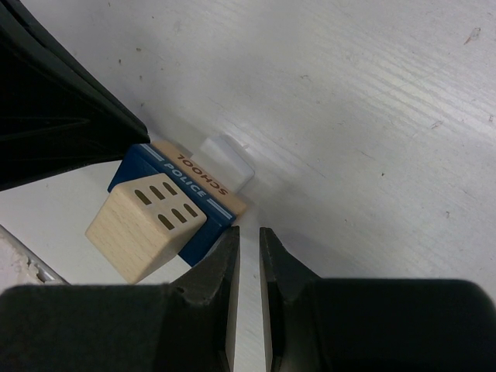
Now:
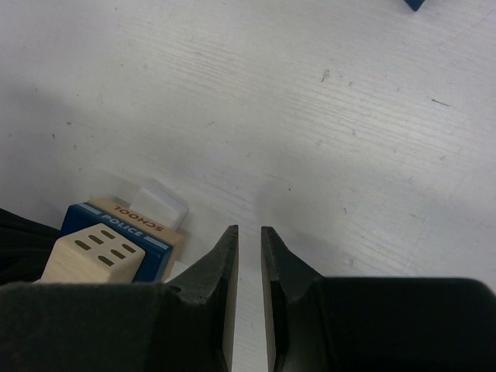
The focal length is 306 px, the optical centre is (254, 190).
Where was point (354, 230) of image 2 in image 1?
[451, 239]
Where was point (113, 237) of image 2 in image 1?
[175, 193]
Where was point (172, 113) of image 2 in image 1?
[258, 56]
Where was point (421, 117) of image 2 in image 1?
out of view
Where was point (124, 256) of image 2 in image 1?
[185, 220]
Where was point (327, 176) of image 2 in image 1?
[436, 168]
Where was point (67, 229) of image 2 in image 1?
[127, 174]
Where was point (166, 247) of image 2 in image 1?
[229, 216]
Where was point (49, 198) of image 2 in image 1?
hidden
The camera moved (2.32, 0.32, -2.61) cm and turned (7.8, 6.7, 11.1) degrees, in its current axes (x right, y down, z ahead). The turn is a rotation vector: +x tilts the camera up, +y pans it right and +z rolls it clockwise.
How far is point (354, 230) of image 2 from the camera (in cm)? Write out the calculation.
Match in image 1: (451, 239)
Lens distortion: small
With the camera's turn undone = (451, 239) rotated by (-7.8, -6.7, -11.1) degrees = (417, 244)
Shift in x = 417 - 354 = 63 px
Pixels from centre = 417 - 254 = 163 px
Depth = (focal length * move right - pixels from centre * move ahead) / shift = (306 * 2.32 - 163 * (-2.61)) / 63 = (709.92 - (-425.43)) / 63 = 1135.35 / 63 = 18.0 cm
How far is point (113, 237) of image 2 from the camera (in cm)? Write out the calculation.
Match in image 1: (175, 193)
Lens distortion: small
With the camera's turn undone = (175, 193) rotated by (-7.8, -6.7, -11.1) degrees = (141, 255)
Shift in x = 141 - 113 = 28 px
Pixels from centre = 141 - 254 = -113 px
Depth = (focal length * move right - pixels from centre * move ahead) / shift = (306 * 2.32 - (-113) * (-2.61)) / 28 = (709.92 - 294.93) / 28 = 414.99 / 28 = 14.8 cm
